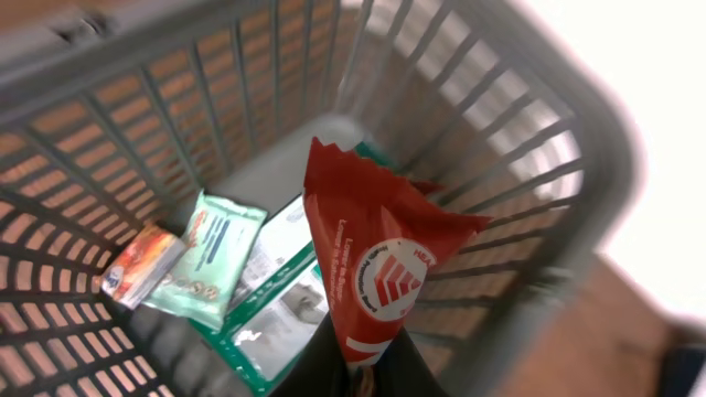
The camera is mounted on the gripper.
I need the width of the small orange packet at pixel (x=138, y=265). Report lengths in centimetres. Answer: The true width of the small orange packet at pixel (x=138, y=265) is 4.8 cm.
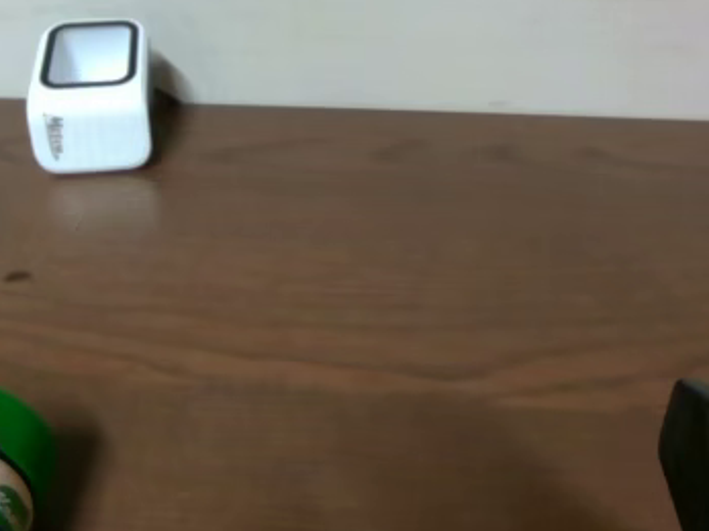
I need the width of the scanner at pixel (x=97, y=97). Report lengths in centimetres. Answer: The true width of the scanner at pixel (x=97, y=97) is 8.8 cm.
